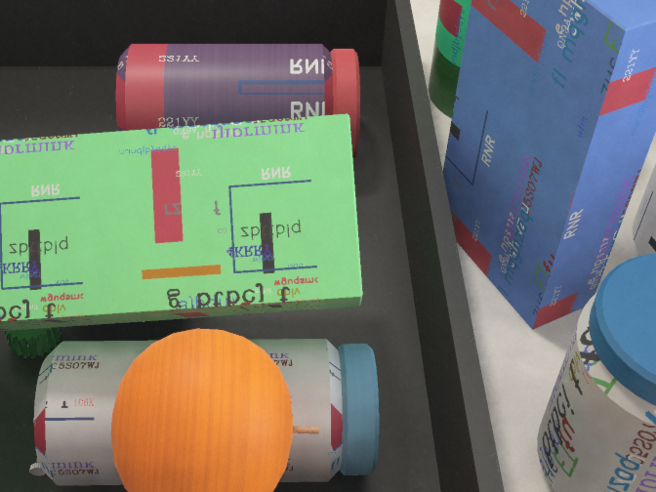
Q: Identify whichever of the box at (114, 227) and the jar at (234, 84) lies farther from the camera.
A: the jar
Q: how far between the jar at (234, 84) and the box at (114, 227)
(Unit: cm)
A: around 17.0cm
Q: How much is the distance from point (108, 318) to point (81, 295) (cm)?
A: around 3.3cm
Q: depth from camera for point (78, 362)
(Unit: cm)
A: around 38.3cm
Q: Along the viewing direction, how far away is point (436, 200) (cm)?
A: around 44.1cm
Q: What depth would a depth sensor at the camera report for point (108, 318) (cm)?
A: around 39.2cm
